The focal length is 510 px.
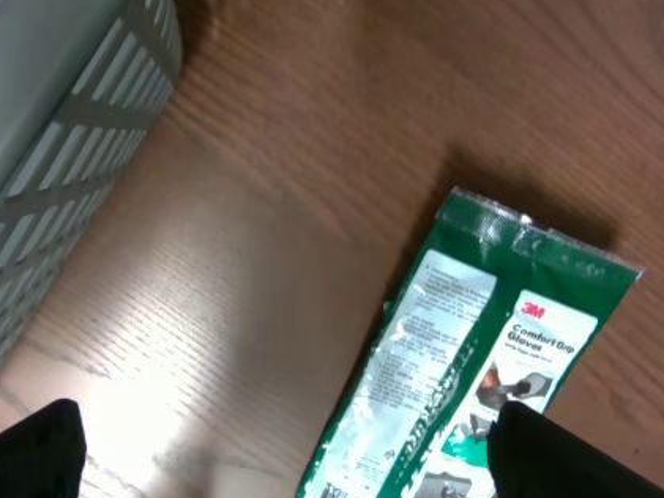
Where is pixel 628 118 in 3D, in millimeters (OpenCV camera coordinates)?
(211, -93, 385)

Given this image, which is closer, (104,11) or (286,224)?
(104,11)

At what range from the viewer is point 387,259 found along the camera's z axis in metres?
0.381

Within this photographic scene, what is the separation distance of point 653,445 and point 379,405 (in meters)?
0.229

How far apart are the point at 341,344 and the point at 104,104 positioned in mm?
251

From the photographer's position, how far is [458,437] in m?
0.374

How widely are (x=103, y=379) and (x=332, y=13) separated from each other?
0.313 meters

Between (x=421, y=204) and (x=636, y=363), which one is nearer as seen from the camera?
(x=421, y=204)

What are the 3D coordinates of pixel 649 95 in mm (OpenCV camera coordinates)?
(224, -109, 384)

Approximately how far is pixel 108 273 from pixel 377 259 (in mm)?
198

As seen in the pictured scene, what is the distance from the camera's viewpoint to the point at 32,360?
0.364 metres

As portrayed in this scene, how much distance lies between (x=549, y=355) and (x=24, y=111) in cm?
34.7

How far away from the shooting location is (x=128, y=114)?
242 mm

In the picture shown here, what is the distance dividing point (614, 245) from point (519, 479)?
0.359 m

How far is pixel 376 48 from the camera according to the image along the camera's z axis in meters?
0.359

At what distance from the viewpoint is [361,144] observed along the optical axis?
1.204 ft

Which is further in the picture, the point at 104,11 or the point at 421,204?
the point at 421,204

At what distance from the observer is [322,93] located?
1.178 ft

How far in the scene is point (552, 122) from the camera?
1.244 feet

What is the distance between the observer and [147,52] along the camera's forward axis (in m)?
0.217

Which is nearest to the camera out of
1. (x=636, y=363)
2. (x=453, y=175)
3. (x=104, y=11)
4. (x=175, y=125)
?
(x=104, y=11)

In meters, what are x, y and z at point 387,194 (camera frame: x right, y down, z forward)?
(0.039, -0.039, 0.374)

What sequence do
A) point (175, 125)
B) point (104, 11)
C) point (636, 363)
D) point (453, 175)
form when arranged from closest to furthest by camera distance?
point (104, 11), point (175, 125), point (453, 175), point (636, 363)
